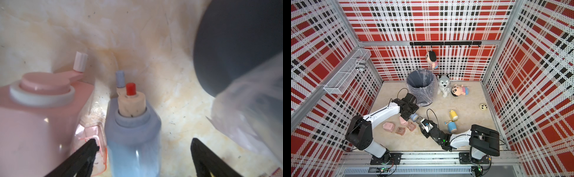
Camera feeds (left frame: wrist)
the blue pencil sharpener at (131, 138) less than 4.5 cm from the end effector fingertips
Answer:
Yes
